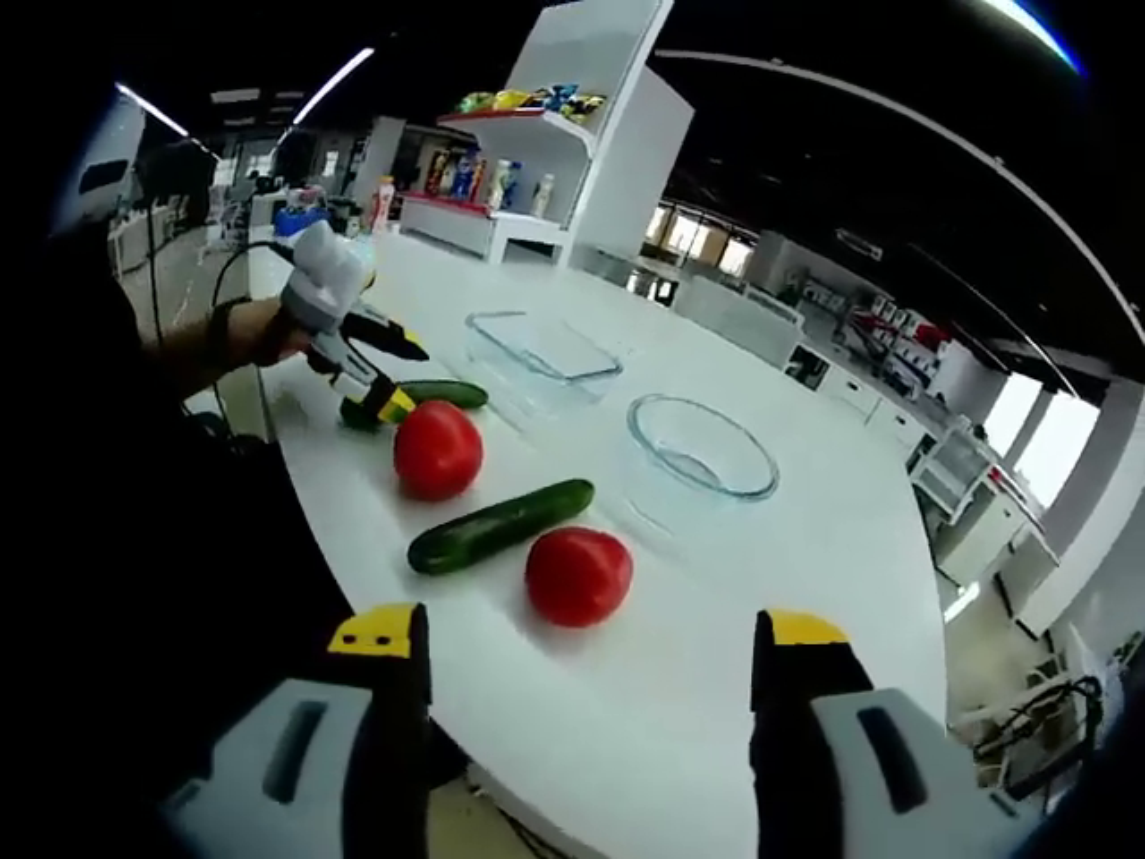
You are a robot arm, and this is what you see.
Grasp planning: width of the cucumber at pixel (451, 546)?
3.1 cm
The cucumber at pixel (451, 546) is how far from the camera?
21.6 cm
